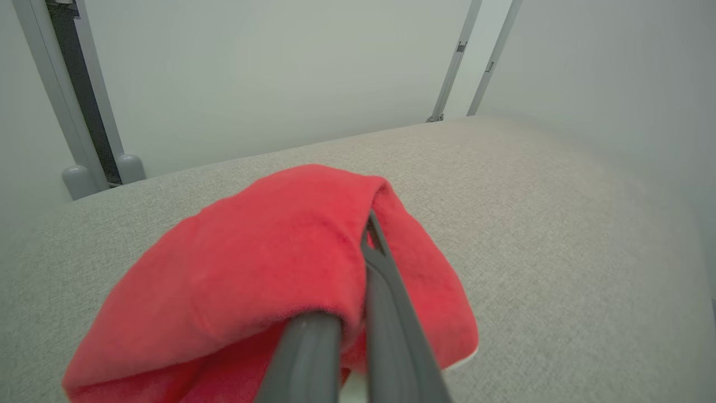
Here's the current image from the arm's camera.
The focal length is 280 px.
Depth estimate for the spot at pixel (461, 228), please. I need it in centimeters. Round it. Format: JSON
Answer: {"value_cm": 27}
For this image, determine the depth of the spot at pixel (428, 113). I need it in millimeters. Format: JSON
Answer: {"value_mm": 1090}
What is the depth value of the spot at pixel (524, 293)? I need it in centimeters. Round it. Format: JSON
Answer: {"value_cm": 22}
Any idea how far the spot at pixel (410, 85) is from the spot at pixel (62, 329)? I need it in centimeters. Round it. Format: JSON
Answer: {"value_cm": 97}
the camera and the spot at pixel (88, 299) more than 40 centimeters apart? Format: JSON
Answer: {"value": false}
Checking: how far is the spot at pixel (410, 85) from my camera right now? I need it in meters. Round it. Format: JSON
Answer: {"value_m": 0.92}
